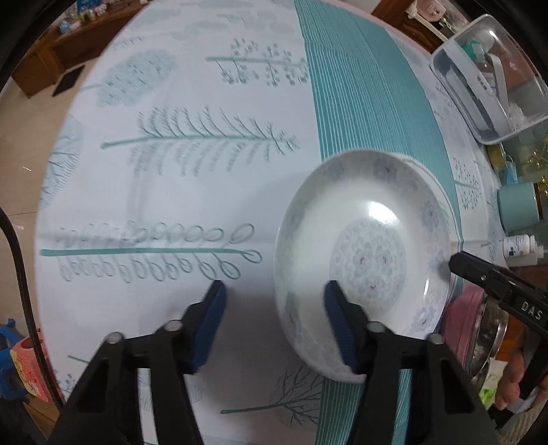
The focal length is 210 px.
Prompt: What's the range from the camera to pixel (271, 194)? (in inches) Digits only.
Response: 5.7

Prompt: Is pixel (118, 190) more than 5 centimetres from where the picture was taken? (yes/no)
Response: yes

